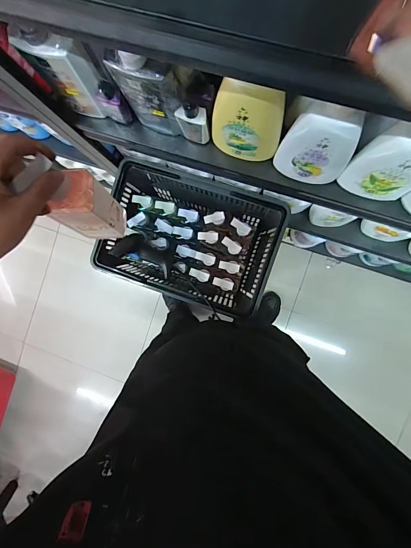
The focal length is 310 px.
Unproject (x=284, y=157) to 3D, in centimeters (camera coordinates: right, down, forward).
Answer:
(13.0, -19.4, 52.1)

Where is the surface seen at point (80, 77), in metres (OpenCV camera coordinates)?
(-0.199, -0.314, 0.478)

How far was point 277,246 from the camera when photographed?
79.0 centimetres

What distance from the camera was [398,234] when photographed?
31.80 inches

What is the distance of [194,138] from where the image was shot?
572 millimetres

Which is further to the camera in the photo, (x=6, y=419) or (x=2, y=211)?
(x=6, y=419)

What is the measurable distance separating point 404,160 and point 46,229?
1.50 m

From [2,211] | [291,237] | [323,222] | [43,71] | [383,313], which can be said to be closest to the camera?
[2,211]

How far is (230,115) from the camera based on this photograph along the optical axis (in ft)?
1.47

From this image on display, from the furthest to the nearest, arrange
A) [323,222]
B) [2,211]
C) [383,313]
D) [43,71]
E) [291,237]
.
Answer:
[383,313] → [291,237] → [323,222] → [43,71] → [2,211]

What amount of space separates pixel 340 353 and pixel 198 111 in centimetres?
130.9

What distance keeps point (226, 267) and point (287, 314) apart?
2.361 ft

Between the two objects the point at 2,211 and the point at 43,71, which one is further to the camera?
the point at 43,71

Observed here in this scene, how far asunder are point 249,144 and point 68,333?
1.53 meters

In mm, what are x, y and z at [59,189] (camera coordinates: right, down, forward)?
(-159, -92, 326)

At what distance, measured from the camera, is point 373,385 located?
4.752 ft

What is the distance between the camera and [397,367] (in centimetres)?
143.1

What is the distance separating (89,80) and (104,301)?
4.453 ft

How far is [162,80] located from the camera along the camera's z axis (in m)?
0.42

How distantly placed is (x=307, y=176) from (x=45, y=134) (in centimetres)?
83.1

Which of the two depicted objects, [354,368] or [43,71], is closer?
[43,71]

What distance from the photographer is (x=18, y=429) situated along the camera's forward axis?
1569mm

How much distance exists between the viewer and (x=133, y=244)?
80.2 cm
